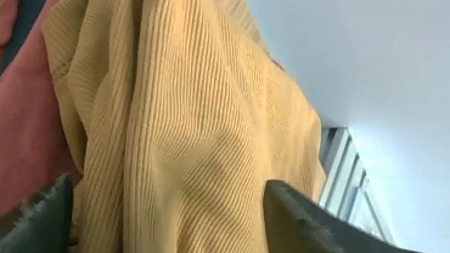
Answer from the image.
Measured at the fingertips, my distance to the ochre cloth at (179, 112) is 2 centimeters.
